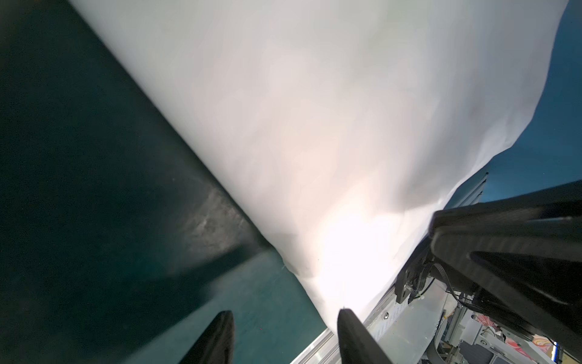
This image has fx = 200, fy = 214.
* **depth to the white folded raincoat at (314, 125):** 8.0 cm
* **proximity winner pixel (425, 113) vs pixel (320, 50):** pixel (320, 50)
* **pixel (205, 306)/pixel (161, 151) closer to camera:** pixel (161, 151)
